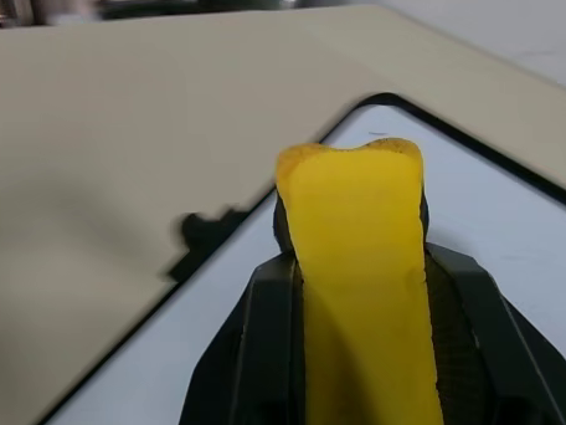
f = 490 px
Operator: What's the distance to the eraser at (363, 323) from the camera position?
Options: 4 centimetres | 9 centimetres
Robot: 9 centimetres
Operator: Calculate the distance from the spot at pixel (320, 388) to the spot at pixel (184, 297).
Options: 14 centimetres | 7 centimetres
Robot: 7 centimetres
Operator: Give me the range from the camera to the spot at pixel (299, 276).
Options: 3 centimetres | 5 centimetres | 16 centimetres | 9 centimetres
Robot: 9 centimetres
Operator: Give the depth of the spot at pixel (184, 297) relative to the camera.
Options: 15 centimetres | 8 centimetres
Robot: 15 centimetres
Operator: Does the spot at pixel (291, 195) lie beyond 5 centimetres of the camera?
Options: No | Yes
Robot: Yes
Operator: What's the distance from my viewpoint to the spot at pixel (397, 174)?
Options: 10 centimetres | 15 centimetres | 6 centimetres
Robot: 10 centimetres
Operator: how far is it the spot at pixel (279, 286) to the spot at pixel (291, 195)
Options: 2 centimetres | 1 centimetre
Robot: 2 centimetres
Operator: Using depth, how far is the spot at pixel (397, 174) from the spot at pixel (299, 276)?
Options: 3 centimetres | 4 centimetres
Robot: 3 centimetres
